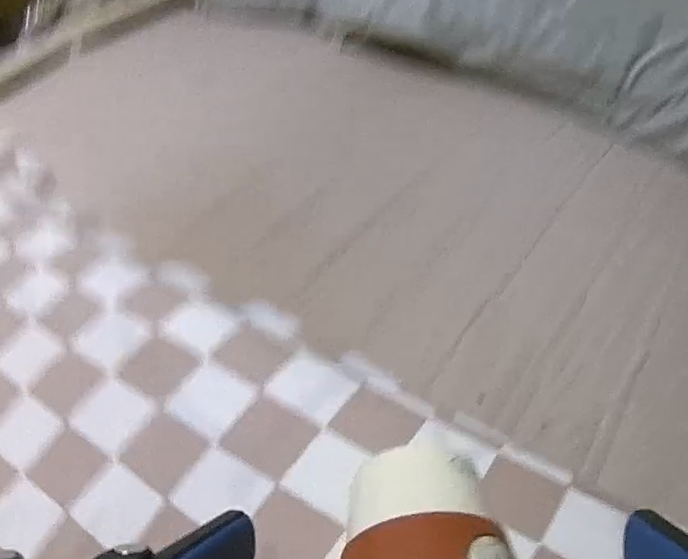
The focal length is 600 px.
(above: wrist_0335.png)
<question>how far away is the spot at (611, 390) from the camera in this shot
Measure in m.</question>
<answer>0.407</answer>
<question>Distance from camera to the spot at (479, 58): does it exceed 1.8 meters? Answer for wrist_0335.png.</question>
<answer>No</answer>
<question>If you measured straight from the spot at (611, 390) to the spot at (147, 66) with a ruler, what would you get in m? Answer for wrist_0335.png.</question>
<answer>0.685</answer>
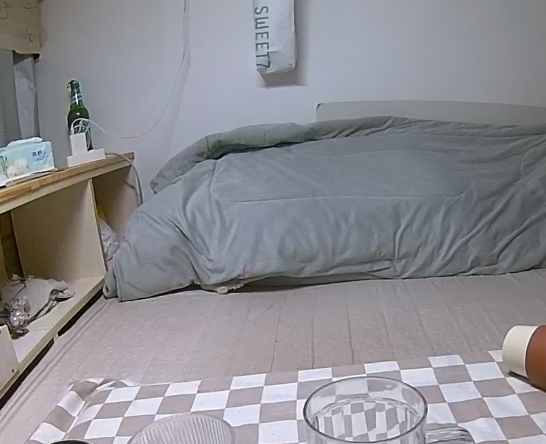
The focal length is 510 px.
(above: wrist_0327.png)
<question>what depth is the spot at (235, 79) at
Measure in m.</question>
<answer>1.467</answer>
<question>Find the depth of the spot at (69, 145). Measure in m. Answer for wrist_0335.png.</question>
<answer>0.608</answer>
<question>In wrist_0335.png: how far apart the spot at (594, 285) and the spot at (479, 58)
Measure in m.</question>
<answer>0.384</answer>
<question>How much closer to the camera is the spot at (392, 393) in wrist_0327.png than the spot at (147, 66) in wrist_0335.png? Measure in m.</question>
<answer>0.439</answer>
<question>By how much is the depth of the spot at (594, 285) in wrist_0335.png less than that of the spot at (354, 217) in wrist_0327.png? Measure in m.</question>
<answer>0.661</answer>
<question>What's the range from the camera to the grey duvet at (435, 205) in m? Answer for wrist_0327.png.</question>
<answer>1.167</answer>
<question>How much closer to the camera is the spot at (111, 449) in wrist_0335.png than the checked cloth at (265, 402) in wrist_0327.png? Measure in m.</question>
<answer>0.253</answer>
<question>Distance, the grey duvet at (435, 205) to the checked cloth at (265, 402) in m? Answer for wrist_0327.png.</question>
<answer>0.783</answer>
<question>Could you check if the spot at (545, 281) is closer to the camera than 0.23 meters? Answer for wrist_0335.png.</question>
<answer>No</answer>
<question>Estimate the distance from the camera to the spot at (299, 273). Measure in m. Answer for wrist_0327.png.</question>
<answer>1.134</answer>
